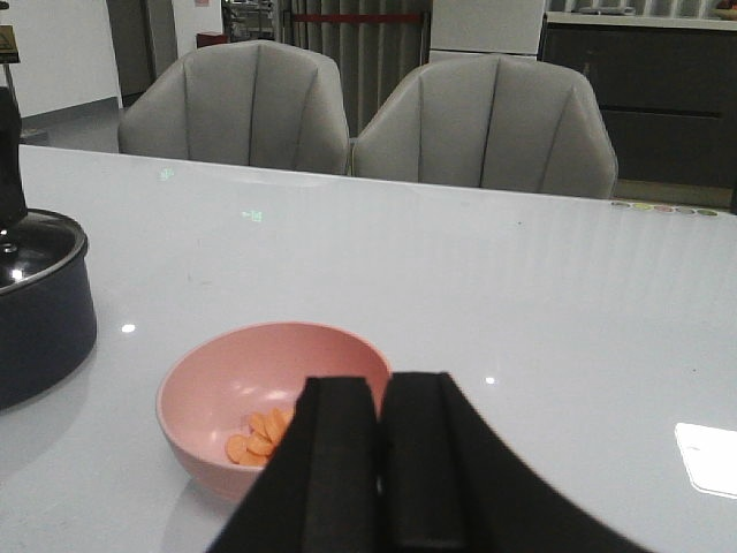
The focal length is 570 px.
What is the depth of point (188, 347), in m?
0.466
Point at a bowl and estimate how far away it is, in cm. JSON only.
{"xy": [249, 369], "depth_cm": 40.1}
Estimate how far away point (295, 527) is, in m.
0.072
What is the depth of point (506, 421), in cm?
39.3
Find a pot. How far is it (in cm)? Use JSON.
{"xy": [47, 311], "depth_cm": 38.5}
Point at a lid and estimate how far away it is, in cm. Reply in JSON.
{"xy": [42, 242], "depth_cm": 47.7}
